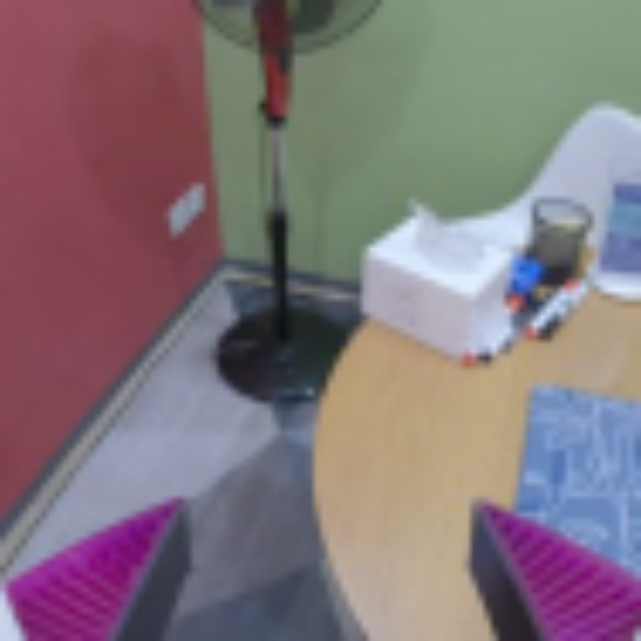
The distance between the camera and the round worktop @ (439, 487) comes out to 0.55 m.
Of the spot at (480, 242) and the spot at (317, 180), the more remote from the camera is the spot at (317, 180).
Measured from the camera, the spot at (51, 494) is 1.35 m away.
When the spot at (364, 351) and the spot at (310, 521) are compared by camera distance, the farther is the spot at (310, 521).
Judging by eye, the spot at (255, 412) is 1.58 m from the camera.
The estimated distance from the round worktop @ (439, 487) to the spot at (310, 521) is 0.84 m.
